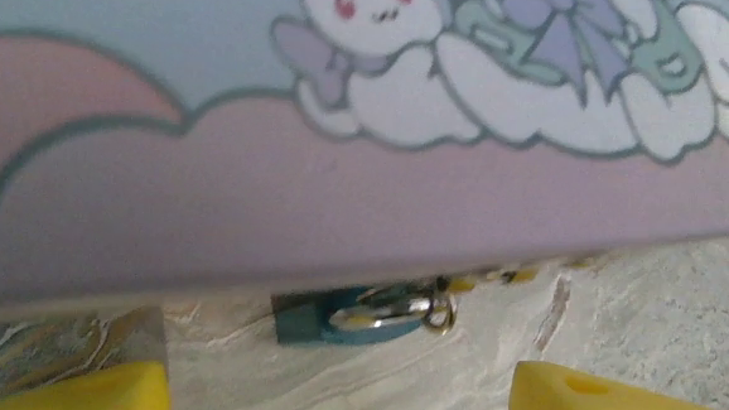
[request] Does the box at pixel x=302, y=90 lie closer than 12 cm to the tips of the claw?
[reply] Yes.
